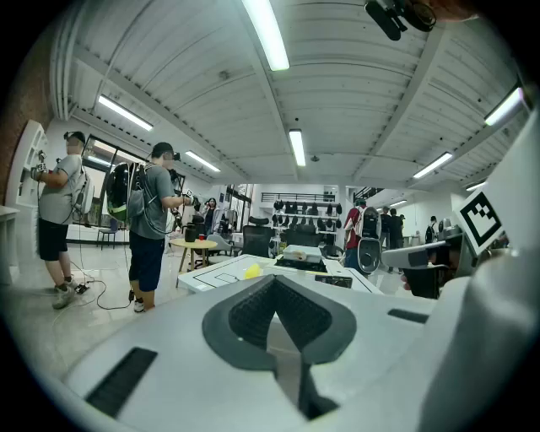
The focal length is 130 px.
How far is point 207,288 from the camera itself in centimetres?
39.0

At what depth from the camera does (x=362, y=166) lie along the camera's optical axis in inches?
110.05

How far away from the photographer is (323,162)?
3.147 m

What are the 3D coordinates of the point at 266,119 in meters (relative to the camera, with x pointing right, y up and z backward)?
(-0.087, 1.643, -1.912)

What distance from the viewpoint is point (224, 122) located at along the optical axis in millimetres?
2019

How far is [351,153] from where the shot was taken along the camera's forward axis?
7.881ft

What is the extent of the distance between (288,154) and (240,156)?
132.4cm

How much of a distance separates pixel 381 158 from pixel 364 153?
1.368 ft

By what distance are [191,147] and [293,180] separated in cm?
319.2

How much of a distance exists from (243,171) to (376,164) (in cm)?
402.2

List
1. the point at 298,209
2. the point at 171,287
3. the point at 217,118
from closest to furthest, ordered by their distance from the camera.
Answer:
1. the point at 171,287
2. the point at 217,118
3. the point at 298,209

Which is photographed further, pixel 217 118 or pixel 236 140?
pixel 236 140

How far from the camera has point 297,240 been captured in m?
2.063

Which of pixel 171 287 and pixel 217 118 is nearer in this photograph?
pixel 171 287

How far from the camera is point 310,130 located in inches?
82.02

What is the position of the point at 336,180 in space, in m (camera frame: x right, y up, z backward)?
(2.080, 1.090, -3.761)

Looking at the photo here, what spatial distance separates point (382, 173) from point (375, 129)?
1.872m

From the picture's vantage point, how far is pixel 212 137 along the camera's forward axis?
8.073 feet

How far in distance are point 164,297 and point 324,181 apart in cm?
459.4

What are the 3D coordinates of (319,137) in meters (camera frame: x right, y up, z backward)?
(0.956, 1.534, -2.226)

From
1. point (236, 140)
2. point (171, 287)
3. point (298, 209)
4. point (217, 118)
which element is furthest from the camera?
point (298, 209)

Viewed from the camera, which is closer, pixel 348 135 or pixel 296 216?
pixel 348 135

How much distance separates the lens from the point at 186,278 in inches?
16.42
